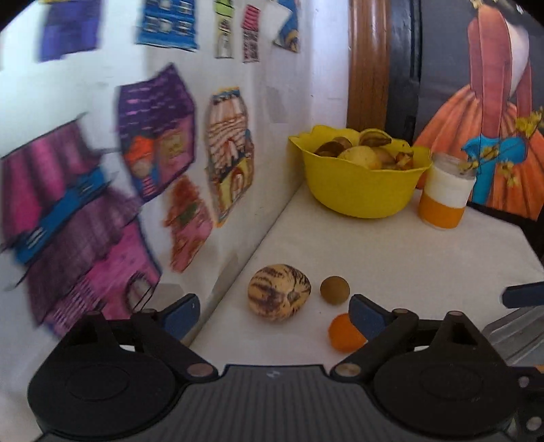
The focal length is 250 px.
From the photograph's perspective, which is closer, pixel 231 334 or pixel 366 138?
pixel 231 334

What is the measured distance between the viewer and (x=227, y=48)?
0.151m

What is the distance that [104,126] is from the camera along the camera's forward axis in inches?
3.31

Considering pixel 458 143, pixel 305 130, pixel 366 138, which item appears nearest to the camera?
pixel 366 138

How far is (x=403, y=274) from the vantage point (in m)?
0.262

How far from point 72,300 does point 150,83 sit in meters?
0.111

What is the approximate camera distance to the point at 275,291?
0.195 meters

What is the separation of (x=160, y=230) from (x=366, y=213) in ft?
0.896

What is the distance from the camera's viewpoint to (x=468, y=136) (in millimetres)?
508

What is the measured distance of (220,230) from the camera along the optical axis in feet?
0.657

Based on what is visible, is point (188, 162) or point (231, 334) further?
point (231, 334)

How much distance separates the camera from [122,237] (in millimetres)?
110

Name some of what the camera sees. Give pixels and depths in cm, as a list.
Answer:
- white table (424,265): 27.2 cm
- small brown round fruit (335,289): 22.5 cm
- yellow bowl (360,190): 29.7 cm
- striped melon-like fruit (279,292): 19.5 cm

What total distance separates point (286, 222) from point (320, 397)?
30.2cm

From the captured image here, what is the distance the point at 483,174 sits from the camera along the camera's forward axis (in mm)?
544

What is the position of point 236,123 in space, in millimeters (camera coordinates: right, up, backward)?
(-31, 92, -193)

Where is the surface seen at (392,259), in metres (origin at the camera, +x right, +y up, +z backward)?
(0.145, -0.029, -0.283)

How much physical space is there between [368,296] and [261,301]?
4.47 inches
